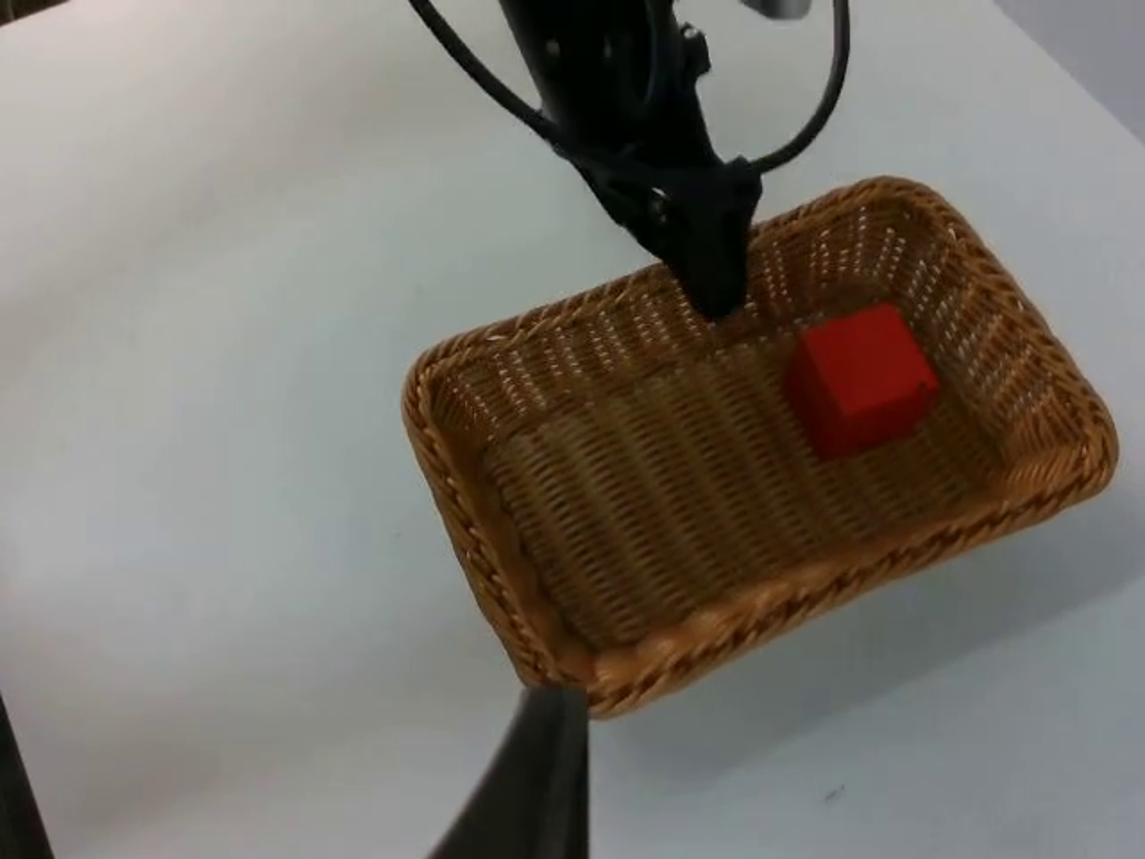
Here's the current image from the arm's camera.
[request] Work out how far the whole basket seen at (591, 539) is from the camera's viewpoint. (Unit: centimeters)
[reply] 52.8 centimeters
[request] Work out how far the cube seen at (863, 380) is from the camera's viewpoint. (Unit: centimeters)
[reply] 50.5 centimeters
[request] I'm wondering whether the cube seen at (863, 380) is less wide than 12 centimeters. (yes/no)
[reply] yes
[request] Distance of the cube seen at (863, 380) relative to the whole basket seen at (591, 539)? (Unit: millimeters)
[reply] 148 millimeters
